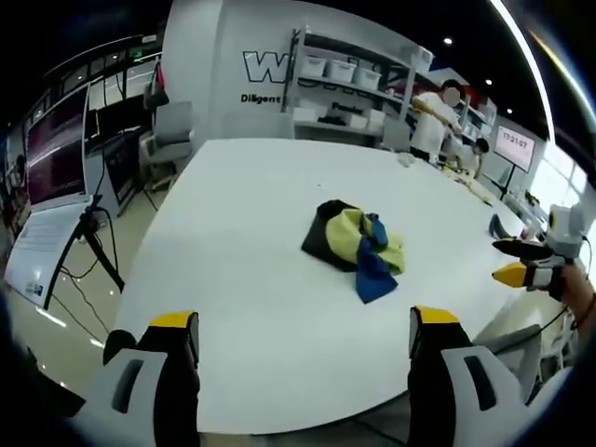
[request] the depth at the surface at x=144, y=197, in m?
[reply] 1.744
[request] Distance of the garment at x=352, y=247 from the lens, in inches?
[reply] 14.0
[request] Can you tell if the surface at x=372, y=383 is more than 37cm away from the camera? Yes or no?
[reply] no
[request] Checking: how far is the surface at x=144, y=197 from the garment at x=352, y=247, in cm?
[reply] 239.6
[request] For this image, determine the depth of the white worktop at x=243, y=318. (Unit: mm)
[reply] 266
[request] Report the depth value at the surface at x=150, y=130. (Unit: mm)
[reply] 1642
